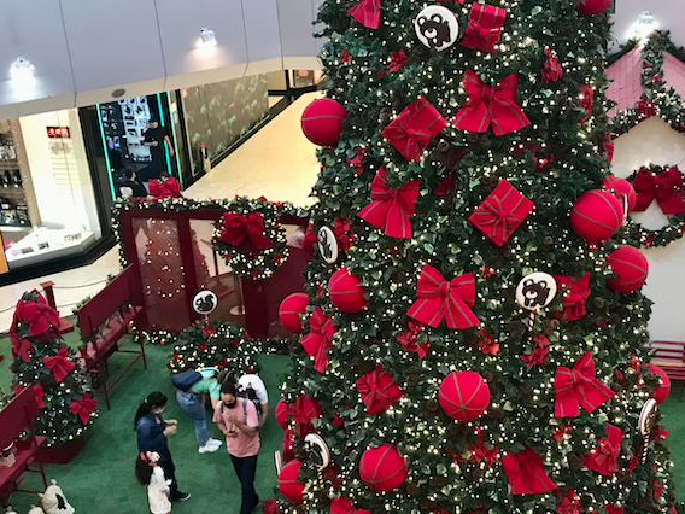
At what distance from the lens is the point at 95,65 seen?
12241 millimetres

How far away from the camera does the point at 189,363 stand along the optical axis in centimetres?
1040

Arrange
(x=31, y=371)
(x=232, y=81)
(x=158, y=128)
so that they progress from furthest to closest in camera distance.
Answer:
(x=232, y=81)
(x=158, y=128)
(x=31, y=371)

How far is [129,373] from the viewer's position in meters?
10.7

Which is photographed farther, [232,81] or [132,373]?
[232,81]

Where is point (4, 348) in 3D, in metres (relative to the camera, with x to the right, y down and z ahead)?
(-4.31, 1.16, 11.73)

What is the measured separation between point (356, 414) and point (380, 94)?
1.97m

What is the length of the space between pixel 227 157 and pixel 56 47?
768 centimetres

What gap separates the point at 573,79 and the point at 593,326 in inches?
60.2

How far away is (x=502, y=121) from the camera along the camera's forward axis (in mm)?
5044

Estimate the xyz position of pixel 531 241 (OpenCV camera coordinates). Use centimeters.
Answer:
(109, -9, 527)

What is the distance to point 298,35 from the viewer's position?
523 inches

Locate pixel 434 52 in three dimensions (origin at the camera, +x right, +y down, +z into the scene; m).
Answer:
(0.51, -1.13, 5.10)

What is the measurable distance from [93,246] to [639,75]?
8977 mm

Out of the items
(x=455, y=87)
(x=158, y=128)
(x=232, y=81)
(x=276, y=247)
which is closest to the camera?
(x=455, y=87)

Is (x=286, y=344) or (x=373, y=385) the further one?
(x=286, y=344)

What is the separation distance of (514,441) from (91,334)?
19.5ft

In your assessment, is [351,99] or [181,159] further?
[181,159]

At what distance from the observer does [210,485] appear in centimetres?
853

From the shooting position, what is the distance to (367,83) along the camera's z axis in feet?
17.6

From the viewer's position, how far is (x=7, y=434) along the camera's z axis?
800cm

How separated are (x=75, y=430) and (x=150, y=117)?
7921 millimetres

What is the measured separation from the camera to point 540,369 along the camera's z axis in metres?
5.50
